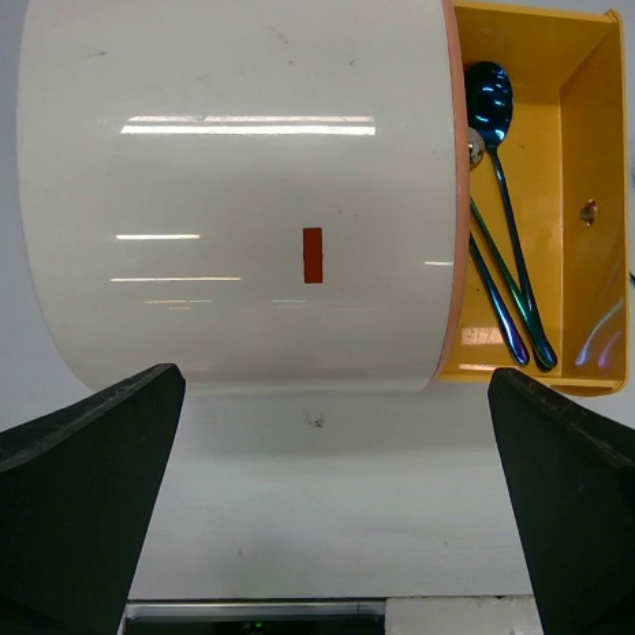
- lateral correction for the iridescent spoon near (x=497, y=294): right
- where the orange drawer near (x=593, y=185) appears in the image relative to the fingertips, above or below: above
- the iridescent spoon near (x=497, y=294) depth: 35.1cm
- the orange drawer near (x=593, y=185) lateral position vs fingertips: 15.3cm right
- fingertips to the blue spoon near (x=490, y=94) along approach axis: 24.9cm
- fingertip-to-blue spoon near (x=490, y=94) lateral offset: 9.2cm right
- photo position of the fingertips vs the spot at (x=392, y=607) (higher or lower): higher
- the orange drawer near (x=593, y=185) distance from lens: 33.1cm
